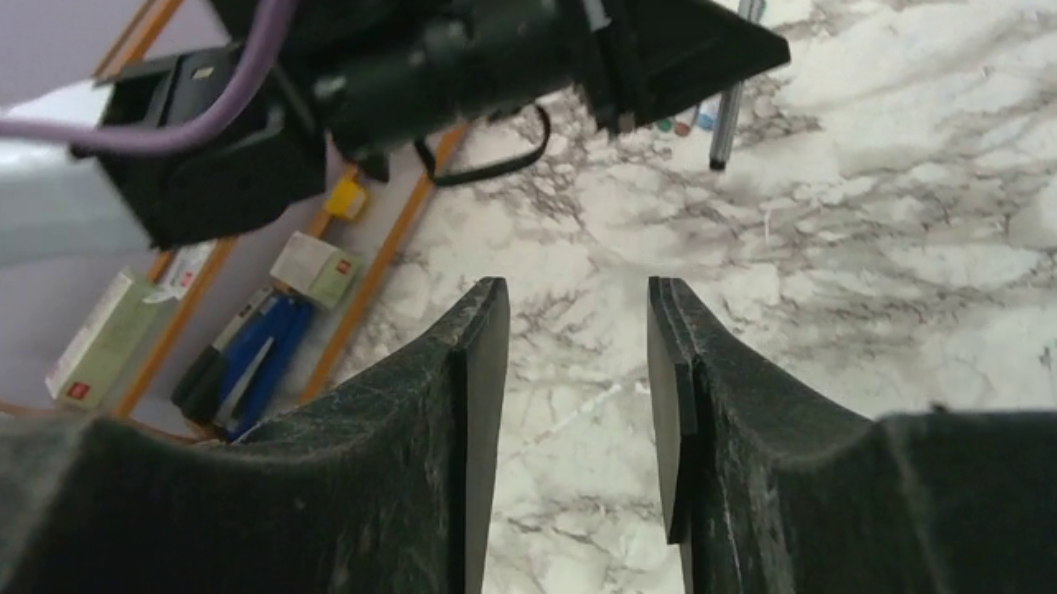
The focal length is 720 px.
Query: Do you think the small box at pixel (x=318, y=269) is too wide for the gripper fingers if they open to 0.04 m? (Y/N)
Result: Y
Query: Tell me which way the small box at pixel (x=318, y=269) should move sideways to be centred in the frame.
Result: right
